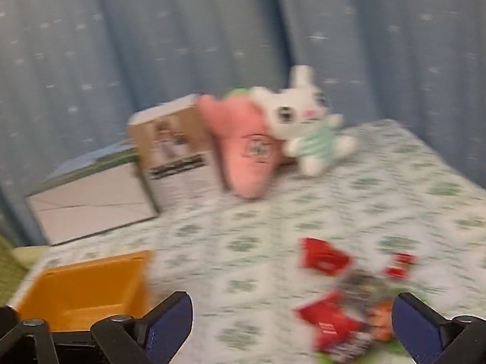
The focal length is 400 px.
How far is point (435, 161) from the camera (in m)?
0.637
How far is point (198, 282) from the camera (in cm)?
51.8
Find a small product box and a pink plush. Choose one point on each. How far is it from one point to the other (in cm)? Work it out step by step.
Small product box: at (174, 142), depth: about 69.2 cm
Pink plush: at (250, 152), depth: about 70.8 cm
Offset across the image: about 14.0 cm
Depth offset = 70.8 - 69.2 = 1.6 cm
Total distance = sqrt(offset across the image^2 + depth offset^2) = sqrt(14.0^2 + 1.6^2) = 14.1 cm
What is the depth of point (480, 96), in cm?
85.7
